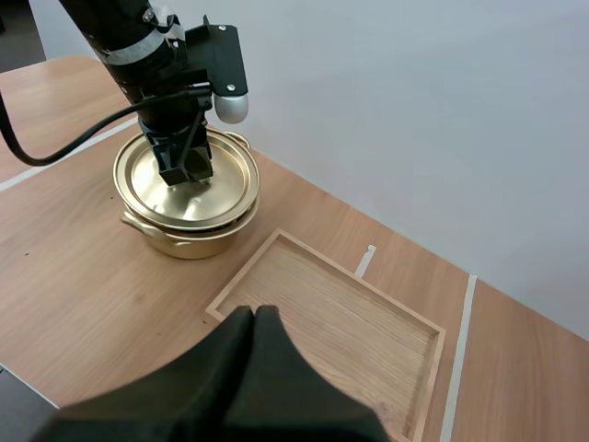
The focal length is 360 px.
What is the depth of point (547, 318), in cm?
55.1
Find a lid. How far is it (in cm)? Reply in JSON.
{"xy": [205, 204], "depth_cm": 41.8}
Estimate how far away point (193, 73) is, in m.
0.29
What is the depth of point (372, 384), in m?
0.40
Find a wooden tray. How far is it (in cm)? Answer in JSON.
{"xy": [371, 345], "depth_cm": 43.1}
